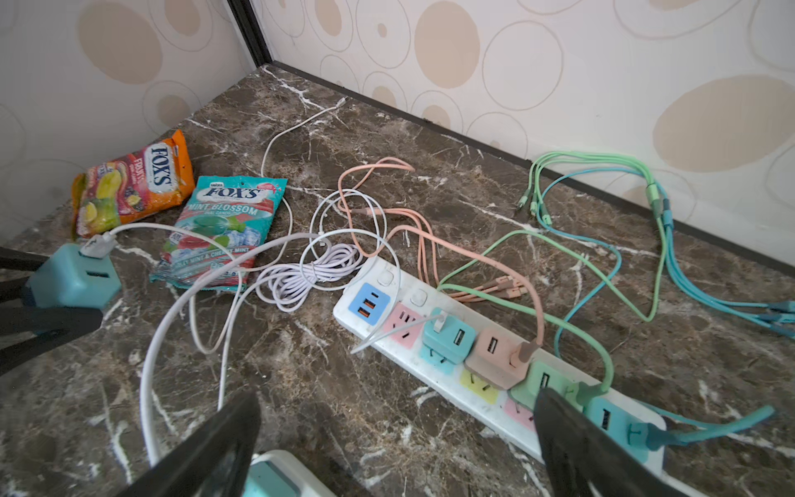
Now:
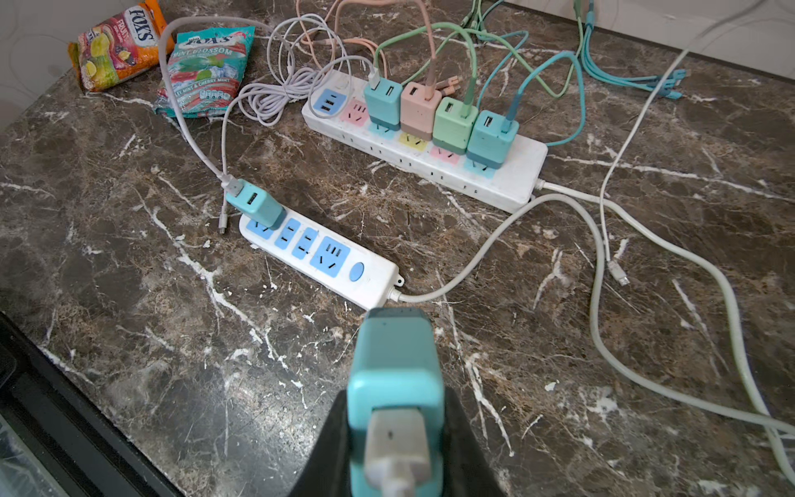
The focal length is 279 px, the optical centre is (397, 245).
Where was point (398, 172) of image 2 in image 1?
[453, 410]
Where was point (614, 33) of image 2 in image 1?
[697, 234]
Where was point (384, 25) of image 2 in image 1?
[430, 191]
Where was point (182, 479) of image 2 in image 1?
out of view
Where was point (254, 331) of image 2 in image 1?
out of view
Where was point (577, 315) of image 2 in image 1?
out of view
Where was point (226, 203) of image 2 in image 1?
hidden
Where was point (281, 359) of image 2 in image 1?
out of view
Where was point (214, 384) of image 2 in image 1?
out of view
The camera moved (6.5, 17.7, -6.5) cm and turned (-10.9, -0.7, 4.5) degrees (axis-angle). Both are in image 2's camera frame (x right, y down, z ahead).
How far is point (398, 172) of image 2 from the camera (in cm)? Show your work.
Same point in image 1: (453, 410)
Lens distortion: small, but non-square pixels can throw off triangulation
Depth ~ 35.3 cm
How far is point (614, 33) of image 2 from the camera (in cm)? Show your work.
Same point in image 1: (697, 234)
Lens distortion: small, but non-square pixels can throw off triangulation
Depth ~ 40.5 cm
